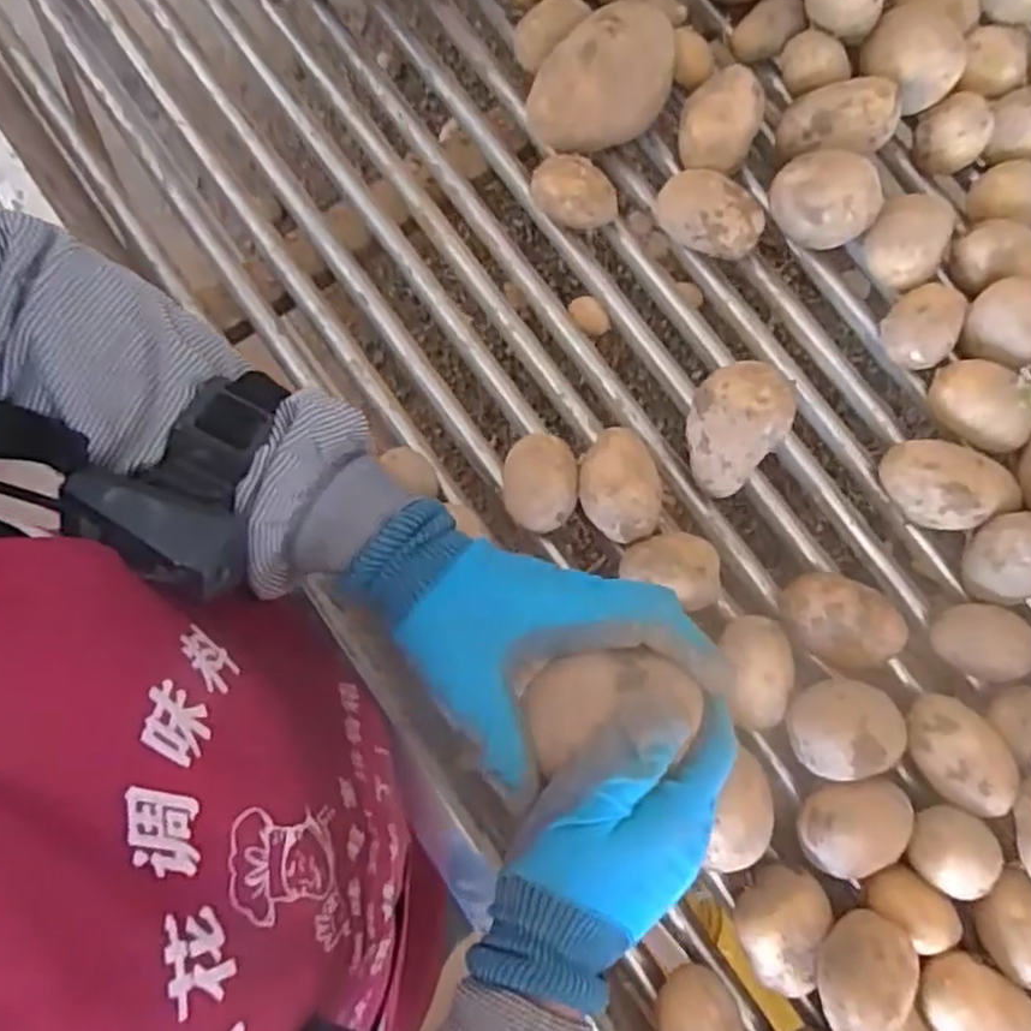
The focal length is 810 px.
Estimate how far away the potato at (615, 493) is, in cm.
52.7
